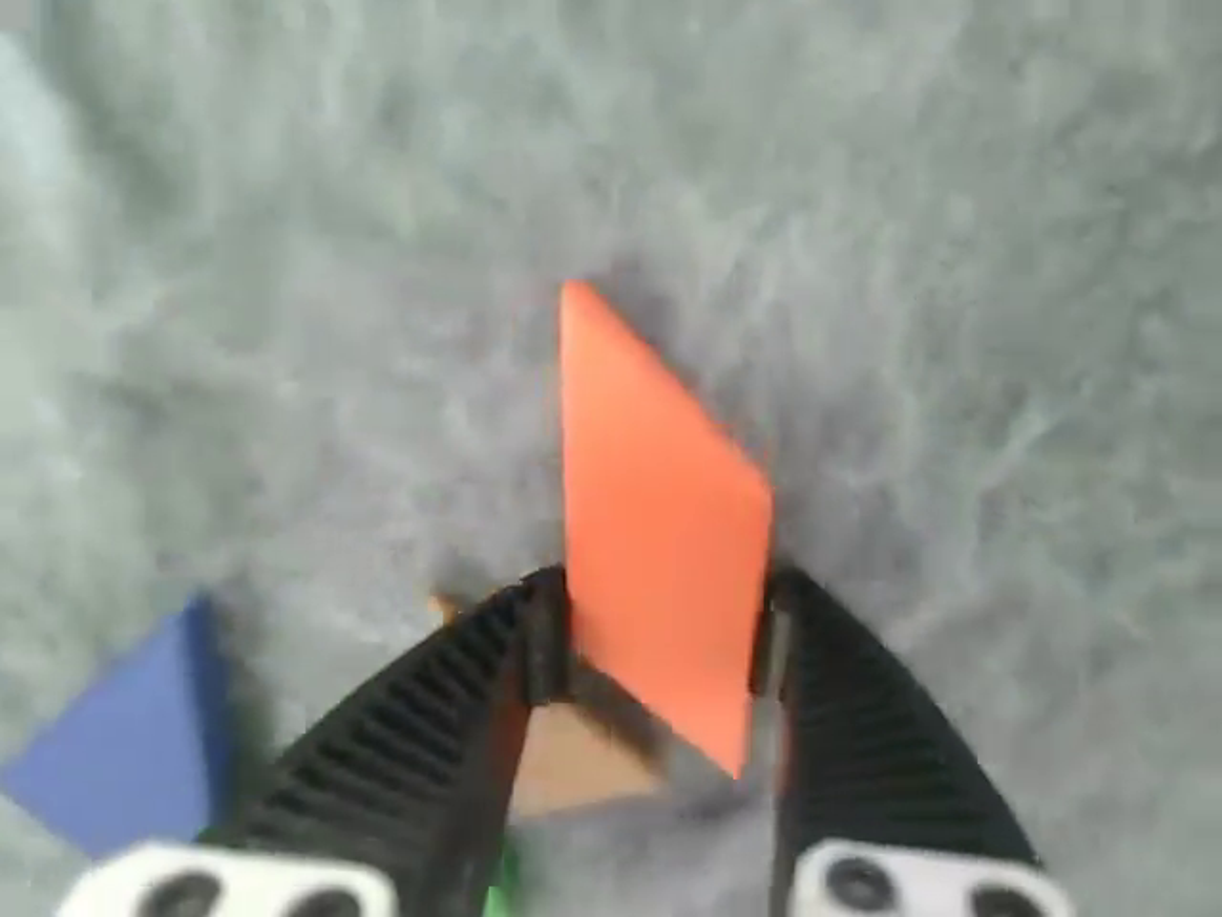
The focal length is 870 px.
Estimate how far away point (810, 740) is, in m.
0.091
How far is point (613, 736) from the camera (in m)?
0.128
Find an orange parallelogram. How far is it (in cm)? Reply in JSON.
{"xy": [669, 505], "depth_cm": 10.5}
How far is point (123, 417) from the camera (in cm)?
10.9
